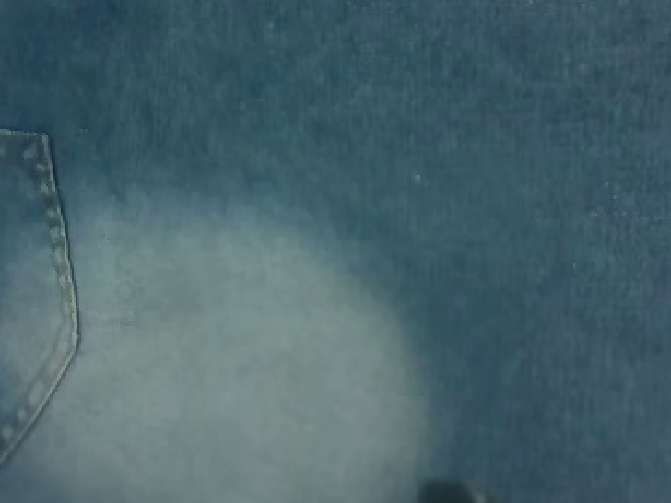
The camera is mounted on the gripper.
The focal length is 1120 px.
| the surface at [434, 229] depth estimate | 31.8 centimeters |
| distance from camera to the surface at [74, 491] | 36.2 centimeters |
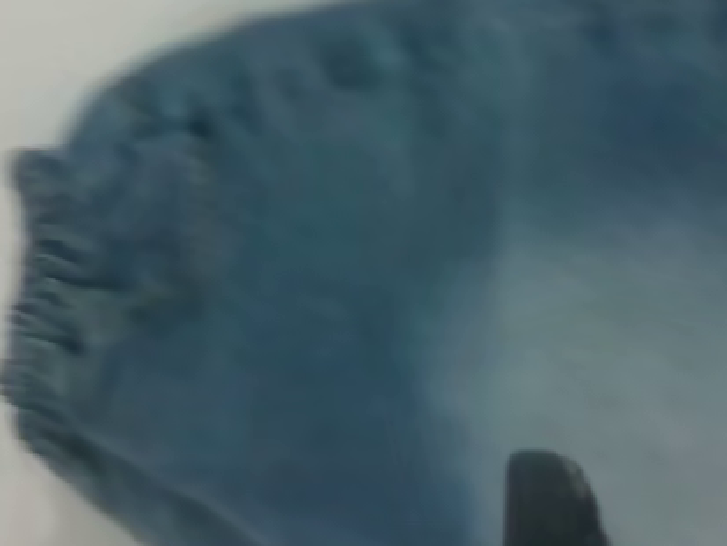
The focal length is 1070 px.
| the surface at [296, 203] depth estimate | 39.1 centimeters |
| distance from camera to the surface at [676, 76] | 27.9 centimeters |
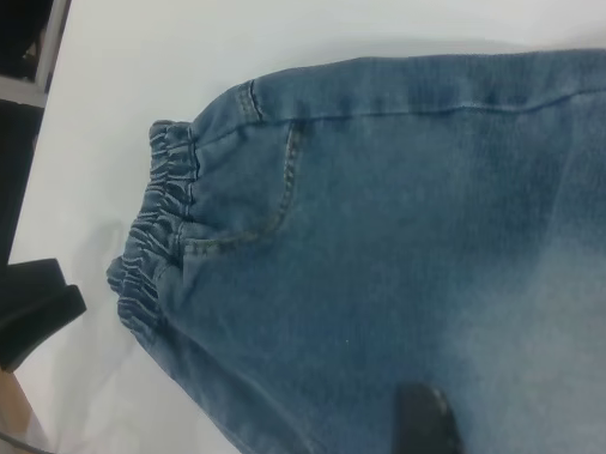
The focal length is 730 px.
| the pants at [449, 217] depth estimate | 32.6 centimeters |
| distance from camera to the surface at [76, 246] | 63.7 centimeters |
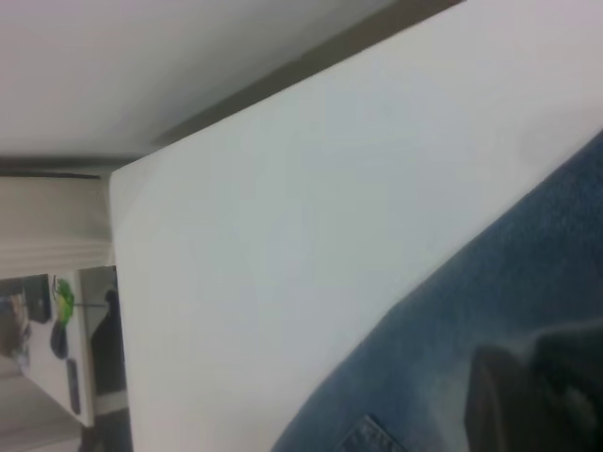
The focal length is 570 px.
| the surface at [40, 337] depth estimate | 193.6 centimeters |
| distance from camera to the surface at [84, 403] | 153.9 centimeters |
